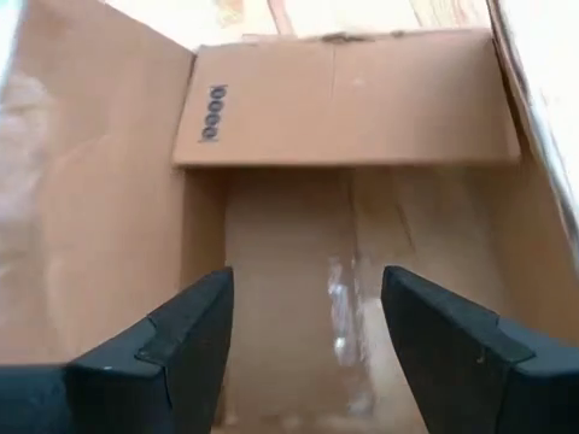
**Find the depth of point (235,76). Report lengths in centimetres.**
25.2 cm or so.

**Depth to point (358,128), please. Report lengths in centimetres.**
I'd say 22.8 cm.

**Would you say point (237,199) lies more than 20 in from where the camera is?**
nope

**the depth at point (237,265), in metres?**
Roughly 0.320 m from the viewpoint.

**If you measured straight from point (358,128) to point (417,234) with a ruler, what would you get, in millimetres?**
Around 130 mm.

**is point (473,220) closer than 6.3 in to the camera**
nope

